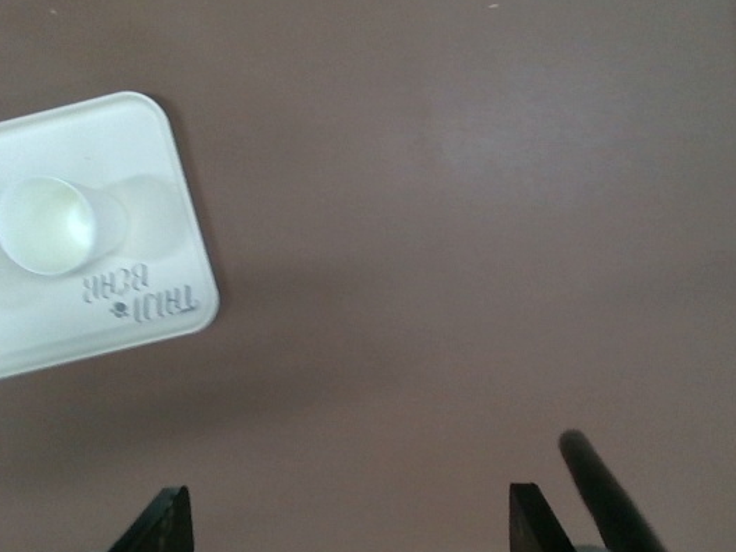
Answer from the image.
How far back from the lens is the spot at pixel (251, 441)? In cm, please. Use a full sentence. The spot at pixel (251, 441) appears at a camera distance of 52.9 centimeters.
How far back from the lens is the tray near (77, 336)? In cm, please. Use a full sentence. The tray near (77, 336) appears at a camera distance of 51.8 centimeters.
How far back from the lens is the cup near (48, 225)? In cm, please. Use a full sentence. The cup near (48, 225) appears at a camera distance of 48.6 centimeters.
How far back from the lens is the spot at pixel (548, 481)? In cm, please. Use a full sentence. The spot at pixel (548, 481) appears at a camera distance of 52.8 centimeters.
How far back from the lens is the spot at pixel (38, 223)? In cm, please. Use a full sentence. The spot at pixel (38, 223) appears at a camera distance of 48.1 centimeters.
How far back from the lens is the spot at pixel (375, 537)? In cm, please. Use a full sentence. The spot at pixel (375, 537) appears at a camera distance of 53.9 centimeters.
